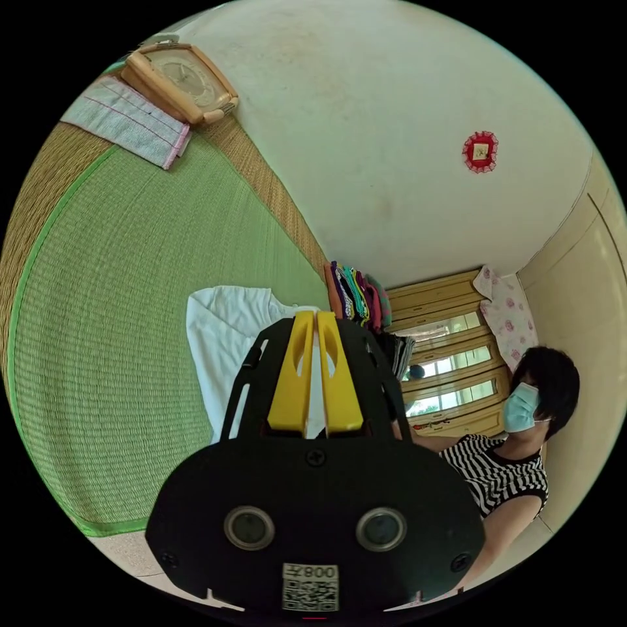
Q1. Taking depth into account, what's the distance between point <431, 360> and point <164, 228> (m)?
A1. 2.79 meters.

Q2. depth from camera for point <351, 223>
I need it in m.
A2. 1.38 meters.

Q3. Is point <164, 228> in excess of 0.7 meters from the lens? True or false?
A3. False.

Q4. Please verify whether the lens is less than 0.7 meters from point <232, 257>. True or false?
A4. True.

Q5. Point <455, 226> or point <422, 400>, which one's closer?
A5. Point <455, 226>.

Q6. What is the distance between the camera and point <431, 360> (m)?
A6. 2.16 meters.

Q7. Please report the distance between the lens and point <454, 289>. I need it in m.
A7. 2.20 meters.

